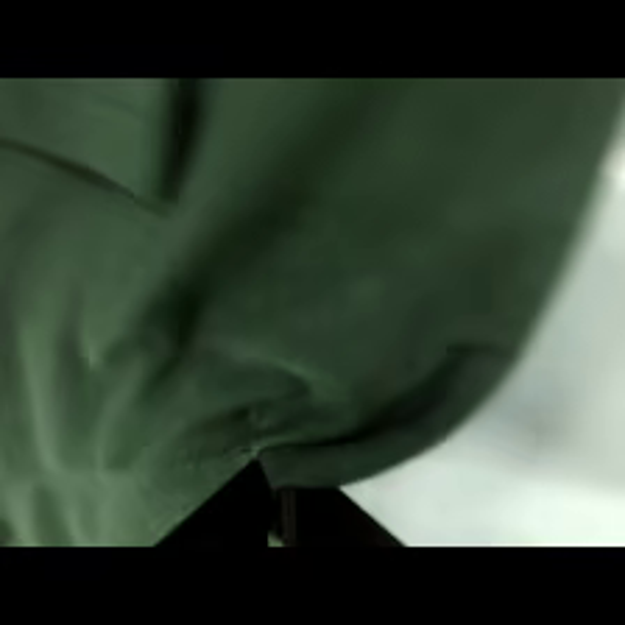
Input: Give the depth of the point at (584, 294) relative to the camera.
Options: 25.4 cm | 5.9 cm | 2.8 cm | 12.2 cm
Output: 12.2 cm
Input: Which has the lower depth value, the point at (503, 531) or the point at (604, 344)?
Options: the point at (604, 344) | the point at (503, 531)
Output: the point at (604, 344)
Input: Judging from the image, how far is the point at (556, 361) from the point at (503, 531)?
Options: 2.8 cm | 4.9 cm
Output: 4.9 cm
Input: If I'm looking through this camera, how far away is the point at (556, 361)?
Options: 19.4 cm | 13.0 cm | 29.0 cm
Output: 13.0 cm
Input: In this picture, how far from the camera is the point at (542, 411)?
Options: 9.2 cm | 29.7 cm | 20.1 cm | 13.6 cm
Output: 13.6 cm
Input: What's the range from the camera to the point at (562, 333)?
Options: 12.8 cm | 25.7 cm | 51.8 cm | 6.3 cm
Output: 12.8 cm
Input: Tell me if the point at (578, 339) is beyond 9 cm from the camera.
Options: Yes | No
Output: Yes
